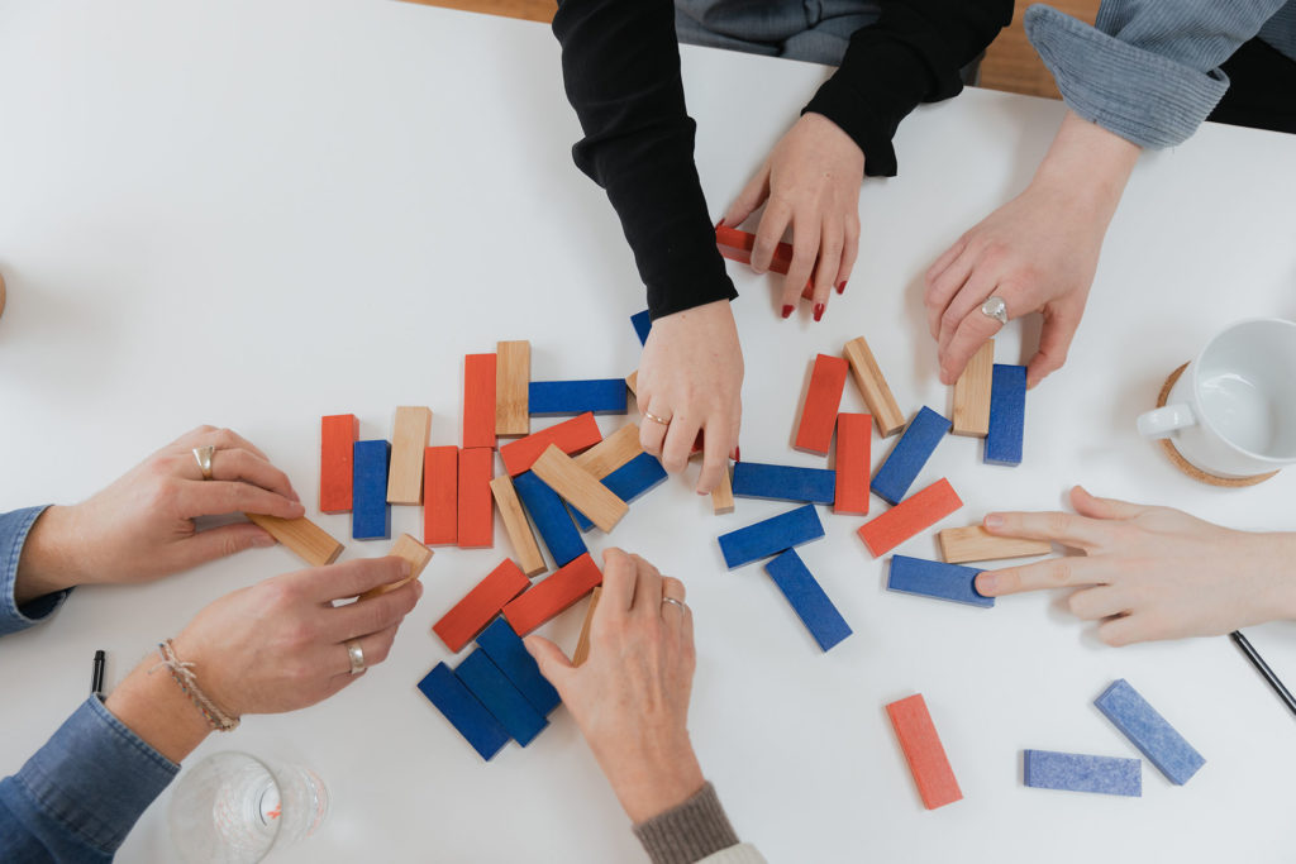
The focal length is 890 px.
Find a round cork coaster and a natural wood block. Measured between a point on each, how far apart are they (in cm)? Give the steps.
Round cork coaster: at (1186, 463), depth ≈ 59.1 cm
Natural wood block: at (301, 538), depth ≈ 56.8 cm
Gap in the image plane ≈ 58.3 cm
Depth gap = 59.1 − 56.8 = 2.3 cm
Total distance = √(gap in the image plane² + depth gap²) = √(58.3² + 2.3²) = 58.3 cm
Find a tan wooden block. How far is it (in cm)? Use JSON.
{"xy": [986, 545], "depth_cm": 58.1}
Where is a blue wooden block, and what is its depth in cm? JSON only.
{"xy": [1084, 772], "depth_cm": 54.0}
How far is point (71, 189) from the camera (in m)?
0.620
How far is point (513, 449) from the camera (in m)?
0.593
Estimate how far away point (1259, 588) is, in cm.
54.4
